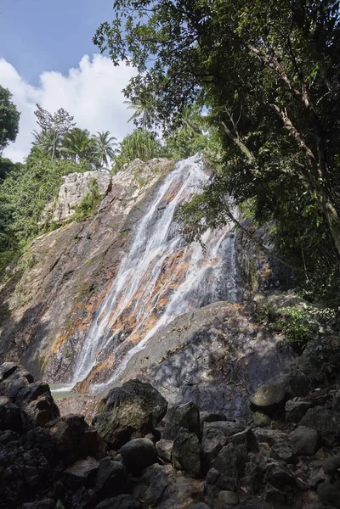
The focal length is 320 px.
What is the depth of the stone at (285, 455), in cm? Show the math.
Endpoints: (270, 450), (297, 457)
True size ~ 29.8 cm
Size in the image = sqrt((297 - 270)**2 + (457 - 450)**2) = 28 px
Depth = focal length * true size / size in the image = 320 * 29.8 / 28 = 340.6 cm
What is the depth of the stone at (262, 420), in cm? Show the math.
Endpoints: (252, 419), (270, 419)
True size ~ 27.5 cm
Size in the image = 270 - 252 = 18 px
Depth = focal length * true size / size in the image = 320 * 27.5 / 18 = 488.9 cm
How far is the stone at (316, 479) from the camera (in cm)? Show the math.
Endpoints: (308, 486), (324, 471)
True size ~ 20.4 cm
Size in the image = sqrt((324 - 308)**2 + (486 - 471)**2) = 22 px
Depth = focal length * true size / size in the image = 320 * 20.4 / 22 = 296.7 cm
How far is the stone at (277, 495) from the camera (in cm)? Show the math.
Endpoints: (264, 491), (288, 503)
True size ~ 24.4 cm
Size in the image = sqrt((288 - 264)**2 + (503 - 491)**2) = 27 px
Depth = focal length * true size / size in the image = 320 * 24.4 / 27 = 289.2 cm
